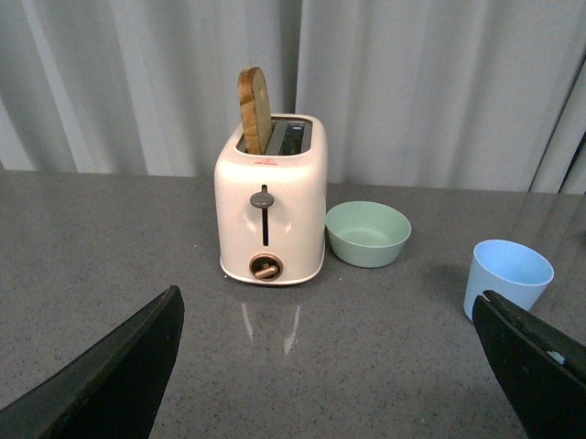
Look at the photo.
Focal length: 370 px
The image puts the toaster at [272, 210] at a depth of 38.6 cm.
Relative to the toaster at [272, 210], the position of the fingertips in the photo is lower.
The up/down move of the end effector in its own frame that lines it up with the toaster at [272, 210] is 11.1 cm down.
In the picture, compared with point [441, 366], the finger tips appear higher.
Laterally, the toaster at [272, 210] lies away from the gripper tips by 3.0 cm left.
